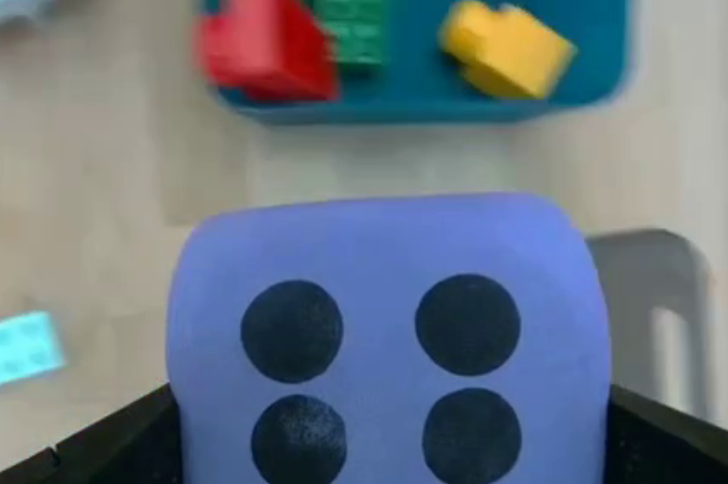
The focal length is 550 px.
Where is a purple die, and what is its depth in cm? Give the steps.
Position in the image: (388, 344)
Edge pixels: (180, 401), (605, 401)
Span in the image = 605 − 180 = 425 px
Actual span ≈ 7.0 cm
Distance from the camera = focal length × actual span ÷ span in the image = 550 × 7.0 ÷ 425 = 9.1 cm
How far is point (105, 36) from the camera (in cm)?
28.1
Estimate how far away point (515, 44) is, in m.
0.262
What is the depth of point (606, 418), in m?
0.090
